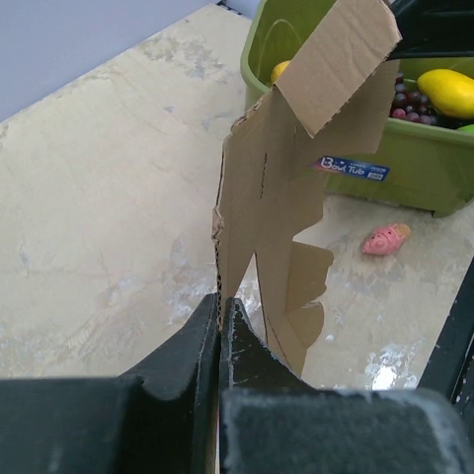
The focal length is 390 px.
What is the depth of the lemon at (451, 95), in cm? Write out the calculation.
True size ≈ 6.3 cm
Endpoints: (442, 113), (462, 74)
Size in pixels = √((462 - 442)² + (113 - 74)²) = 44 px
Depth = focal length × true size / size in pixels = 390 × 6.3 / 44 = 55.8 cm
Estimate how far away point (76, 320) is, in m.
0.44
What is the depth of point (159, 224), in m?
0.52
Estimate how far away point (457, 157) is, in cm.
44.7
